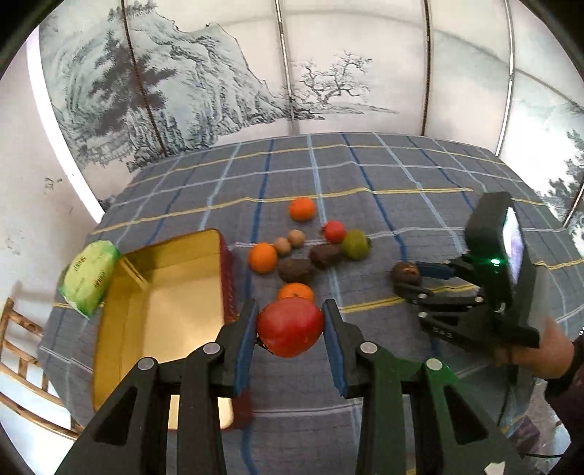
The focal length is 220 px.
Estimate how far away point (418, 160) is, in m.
0.462
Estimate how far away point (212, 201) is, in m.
0.415
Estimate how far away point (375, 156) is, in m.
0.481
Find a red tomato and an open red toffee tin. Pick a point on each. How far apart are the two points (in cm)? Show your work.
Red tomato: at (290, 326), depth ~ 9.7 cm
Open red toffee tin: at (157, 303), depth ~ 26.7 cm
Gap in the image plane ~ 19.0 cm
Depth gap = 26.7 - 9.7 = 17.0 cm
Straight-line distance = sqrt(gap in the image plane**2 + depth gap**2) = sqrt(19.0**2 + 17.0**2) = 25.5 cm
